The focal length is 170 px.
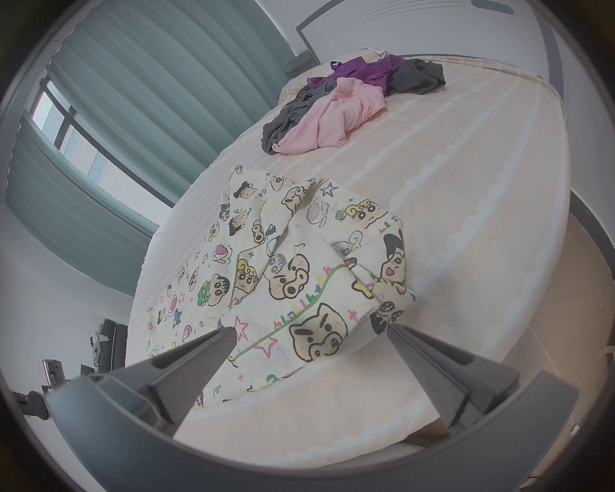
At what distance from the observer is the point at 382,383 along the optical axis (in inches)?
3.75

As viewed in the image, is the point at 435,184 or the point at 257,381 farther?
the point at 435,184

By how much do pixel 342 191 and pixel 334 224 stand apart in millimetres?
51

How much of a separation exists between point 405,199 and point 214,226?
0.364m

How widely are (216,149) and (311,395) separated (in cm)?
175.9

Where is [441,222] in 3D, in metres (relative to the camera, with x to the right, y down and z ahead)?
(0.127, -0.022, 0.129)

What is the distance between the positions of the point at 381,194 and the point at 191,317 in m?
0.364

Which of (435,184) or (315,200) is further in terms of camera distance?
(315,200)

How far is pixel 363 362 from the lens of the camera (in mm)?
109

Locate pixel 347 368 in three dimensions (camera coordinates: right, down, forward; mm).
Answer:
(33, 98, 112)

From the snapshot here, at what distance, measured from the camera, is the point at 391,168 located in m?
0.190

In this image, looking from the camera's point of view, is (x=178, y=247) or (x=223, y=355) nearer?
(x=223, y=355)

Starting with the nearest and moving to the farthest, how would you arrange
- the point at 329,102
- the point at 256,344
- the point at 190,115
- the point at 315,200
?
1. the point at 256,344
2. the point at 315,200
3. the point at 329,102
4. the point at 190,115

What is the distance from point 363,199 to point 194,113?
168.7cm

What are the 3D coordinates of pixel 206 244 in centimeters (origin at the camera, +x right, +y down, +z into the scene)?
(-22.9, -0.3, 34.2)

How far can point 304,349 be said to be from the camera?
117 millimetres

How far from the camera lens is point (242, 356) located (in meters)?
0.137

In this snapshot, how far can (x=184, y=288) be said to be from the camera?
0.319 meters

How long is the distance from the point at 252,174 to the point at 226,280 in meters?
0.225

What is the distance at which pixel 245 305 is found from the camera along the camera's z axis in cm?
16.1

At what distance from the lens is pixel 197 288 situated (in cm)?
28.6

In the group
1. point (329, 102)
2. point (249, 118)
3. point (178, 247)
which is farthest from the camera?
point (249, 118)

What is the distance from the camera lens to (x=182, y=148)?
1.119 meters
